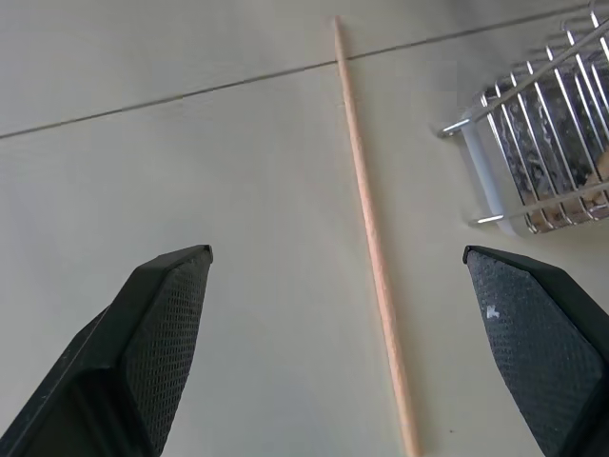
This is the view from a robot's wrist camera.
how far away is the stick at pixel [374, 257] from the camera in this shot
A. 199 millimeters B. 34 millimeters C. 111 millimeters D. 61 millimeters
A.
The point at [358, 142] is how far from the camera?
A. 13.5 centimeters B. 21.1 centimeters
B.
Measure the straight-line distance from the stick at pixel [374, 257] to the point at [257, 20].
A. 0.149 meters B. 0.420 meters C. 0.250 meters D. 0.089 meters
A.
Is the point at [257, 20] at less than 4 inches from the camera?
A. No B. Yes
A.
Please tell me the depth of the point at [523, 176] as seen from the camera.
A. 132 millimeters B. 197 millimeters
B.
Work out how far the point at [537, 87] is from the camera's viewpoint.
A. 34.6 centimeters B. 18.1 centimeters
B.
